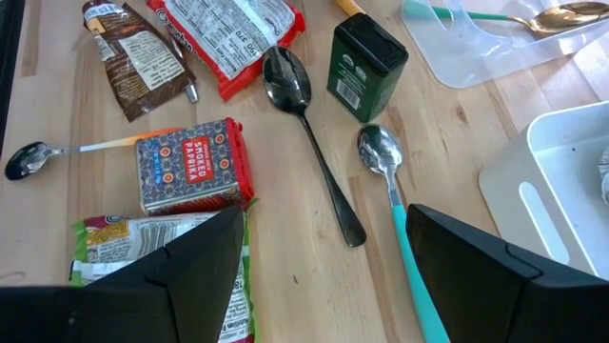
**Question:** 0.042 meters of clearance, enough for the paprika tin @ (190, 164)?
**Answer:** No

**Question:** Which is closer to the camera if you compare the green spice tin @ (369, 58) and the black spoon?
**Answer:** green spice tin

